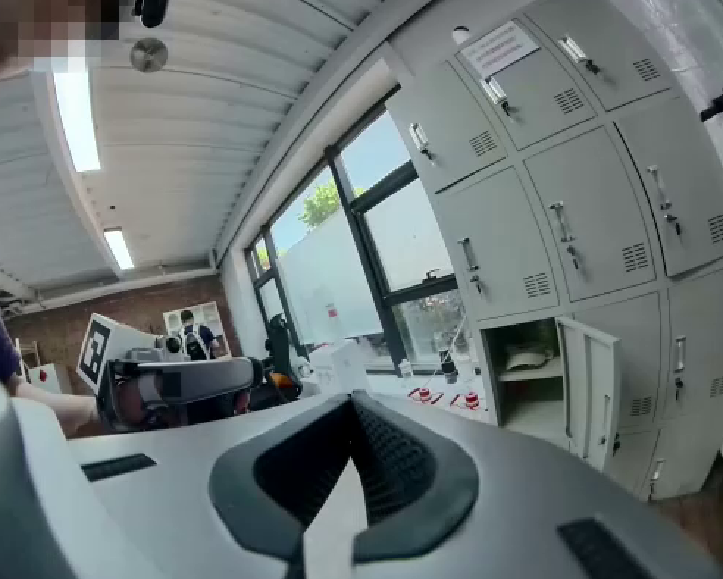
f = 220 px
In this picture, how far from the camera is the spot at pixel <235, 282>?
Approx. 347.8 cm

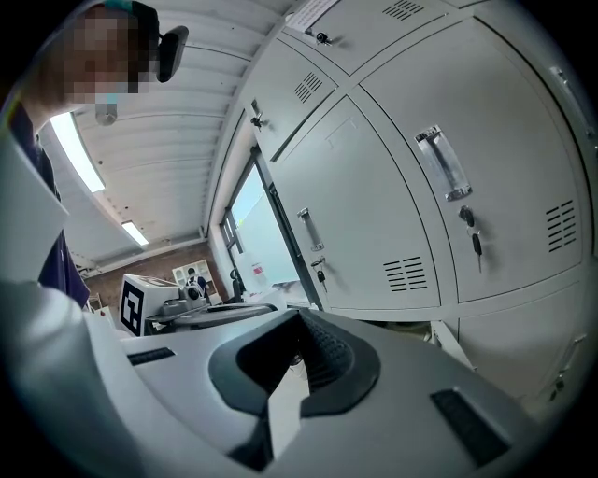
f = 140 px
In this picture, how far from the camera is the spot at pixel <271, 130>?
Approx. 33.9 cm

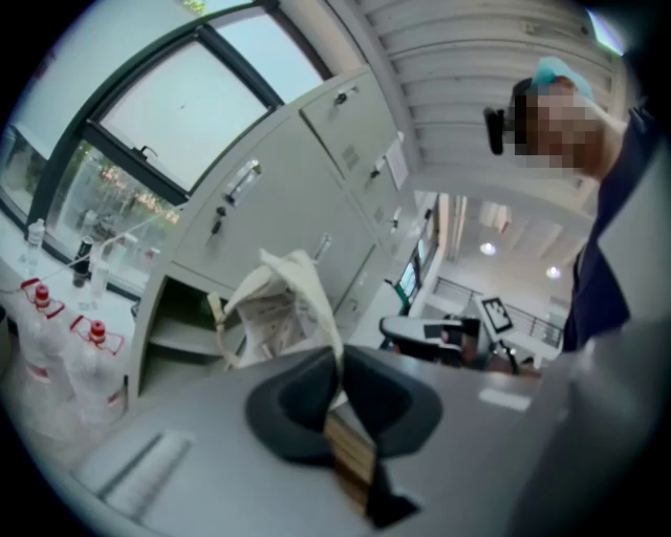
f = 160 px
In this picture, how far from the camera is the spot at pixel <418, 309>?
Approx. 520.6 cm

